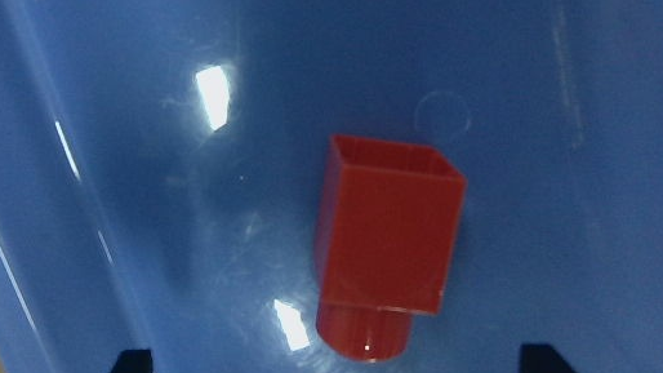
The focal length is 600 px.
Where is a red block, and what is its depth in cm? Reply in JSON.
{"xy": [392, 195], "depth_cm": 14.5}
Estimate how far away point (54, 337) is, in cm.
15.7
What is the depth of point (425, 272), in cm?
15.0
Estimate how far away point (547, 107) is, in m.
0.171
